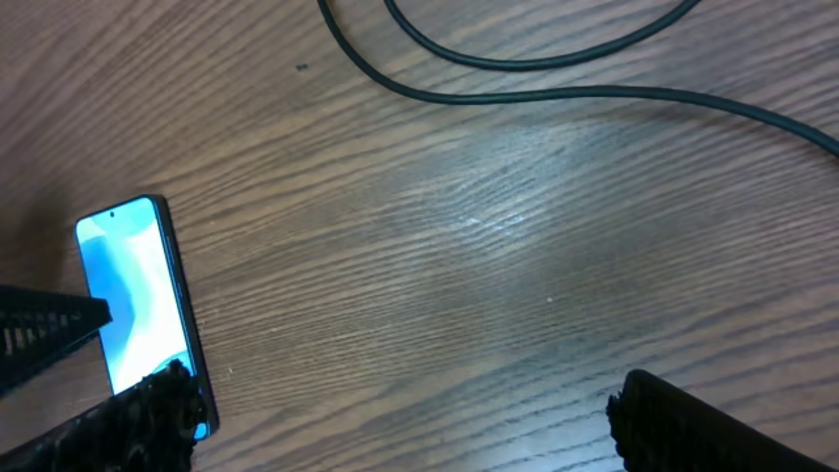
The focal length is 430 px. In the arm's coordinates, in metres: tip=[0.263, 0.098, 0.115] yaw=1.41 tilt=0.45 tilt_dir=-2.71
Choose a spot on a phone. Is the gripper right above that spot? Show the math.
Phone: pixel (135, 277)
Where the gripper would land: (481, 289)
Gap right in the picture ≈ -0.220 m
Gap up in the picture ≈ -0.004 m
Picture right, in the arm's axes = (cos(yaw), sin(yaw)) = (cos(1.41), sin(1.41)) = (0.160, 0.987)
Picture up, in the arm's axes = (-sin(yaw), cos(yaw)) = (-0.987, 0.160)
Move = gap right * picture right + gap up * picture up = -0.220 * (0.160, 0.987) + (-0.004) * (-0.987, 0.160) = (-0.031, -0.218) m
Goal = tip + move = (0.263, 0.098) + (-0.031, -0.218) = (0.232, -0.120) m
Length of the move = sqrt((-0.031)^2 + (-0.218)^2) = 0.220 m
Lined up (within 0.02 m)? 0.220 >= 0.02, so no
